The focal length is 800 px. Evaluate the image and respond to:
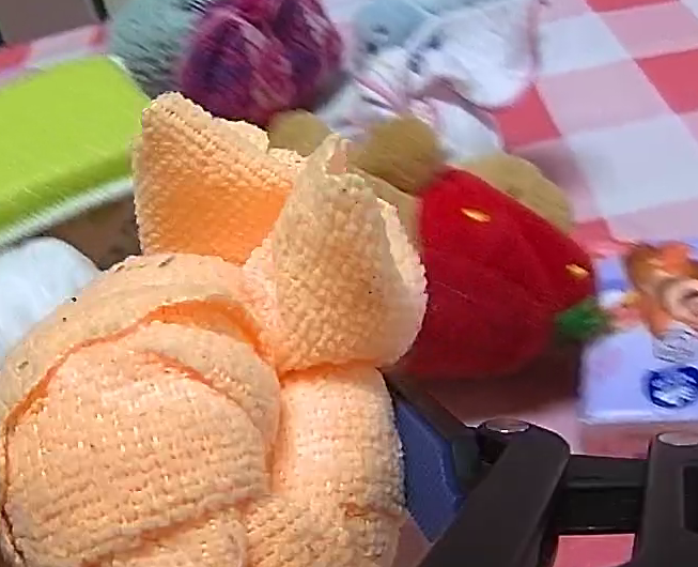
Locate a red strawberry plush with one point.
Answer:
(502, 267)

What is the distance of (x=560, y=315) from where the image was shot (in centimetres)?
22.5

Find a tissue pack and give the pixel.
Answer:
[673,342]

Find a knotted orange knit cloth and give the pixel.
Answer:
(160, 439)

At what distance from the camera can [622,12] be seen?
0.388 meters

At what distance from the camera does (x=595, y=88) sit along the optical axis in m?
0.345

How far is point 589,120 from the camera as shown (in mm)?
329
